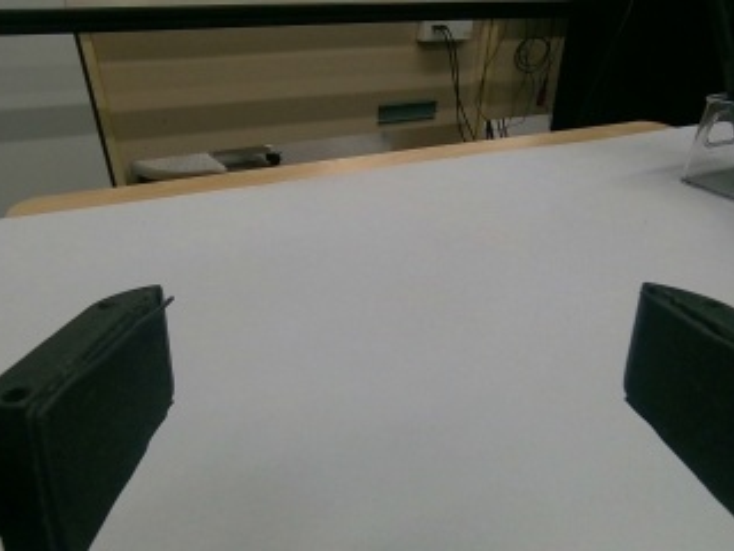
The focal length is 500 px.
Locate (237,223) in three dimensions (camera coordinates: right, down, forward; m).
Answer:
(-0.095, -0.038, 0.360)

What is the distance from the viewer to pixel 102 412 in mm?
68

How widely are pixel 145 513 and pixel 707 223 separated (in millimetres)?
417

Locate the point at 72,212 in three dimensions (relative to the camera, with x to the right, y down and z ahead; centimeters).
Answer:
(-22.6, -4.8, 36.9)

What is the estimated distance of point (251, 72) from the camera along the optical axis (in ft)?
4.461

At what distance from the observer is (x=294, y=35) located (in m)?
1.357

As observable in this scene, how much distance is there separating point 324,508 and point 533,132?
6.097 ft

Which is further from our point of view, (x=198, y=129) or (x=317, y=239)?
(x=198, y=129)

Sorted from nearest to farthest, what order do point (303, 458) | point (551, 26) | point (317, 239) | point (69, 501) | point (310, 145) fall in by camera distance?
point (69, 501)
point (303, 458)
point (317, 239)
point (310, 145)
point (551, 26)

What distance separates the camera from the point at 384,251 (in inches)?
13.14

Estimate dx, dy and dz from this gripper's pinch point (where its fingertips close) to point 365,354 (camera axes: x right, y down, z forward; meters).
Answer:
(-0.006, 0.032, 0.131)

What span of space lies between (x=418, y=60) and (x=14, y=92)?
3.620 feet

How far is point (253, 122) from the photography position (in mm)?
1436

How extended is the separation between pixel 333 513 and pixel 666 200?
1.275 ft

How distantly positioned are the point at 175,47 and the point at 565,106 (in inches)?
46.49

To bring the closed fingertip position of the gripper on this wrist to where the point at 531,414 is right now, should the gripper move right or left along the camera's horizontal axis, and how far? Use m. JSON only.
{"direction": "right", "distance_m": 0.065}

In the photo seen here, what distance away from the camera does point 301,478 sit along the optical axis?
183mm

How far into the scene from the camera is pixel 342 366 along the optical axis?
0.235m

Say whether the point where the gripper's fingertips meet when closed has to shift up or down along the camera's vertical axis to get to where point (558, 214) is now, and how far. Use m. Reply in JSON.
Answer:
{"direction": "up", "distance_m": 0.054}

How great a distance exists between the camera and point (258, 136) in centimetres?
146.4

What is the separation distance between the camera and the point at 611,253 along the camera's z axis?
1.119 feet

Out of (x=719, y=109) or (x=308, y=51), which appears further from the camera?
(x=308, y=51)

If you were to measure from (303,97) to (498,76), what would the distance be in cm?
69.1

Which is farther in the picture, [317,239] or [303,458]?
[317,239]

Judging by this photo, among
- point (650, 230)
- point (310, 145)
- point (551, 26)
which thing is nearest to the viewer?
point (650, 230)

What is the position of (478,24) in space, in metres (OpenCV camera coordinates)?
(0.348, -0.790, 1.571)

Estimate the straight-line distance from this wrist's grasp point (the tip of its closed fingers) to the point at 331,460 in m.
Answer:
0.102
